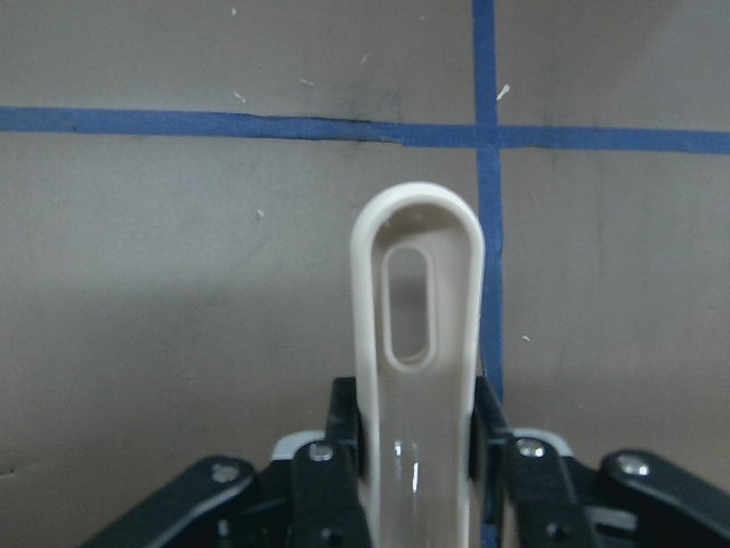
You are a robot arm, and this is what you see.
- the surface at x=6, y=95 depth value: 0.210 m
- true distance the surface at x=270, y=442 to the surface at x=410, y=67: 0.166 m
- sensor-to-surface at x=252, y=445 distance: 0.215 m
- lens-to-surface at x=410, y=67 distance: 0.226 m
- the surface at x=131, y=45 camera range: 0.216 m
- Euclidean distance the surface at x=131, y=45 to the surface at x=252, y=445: 0.169 m
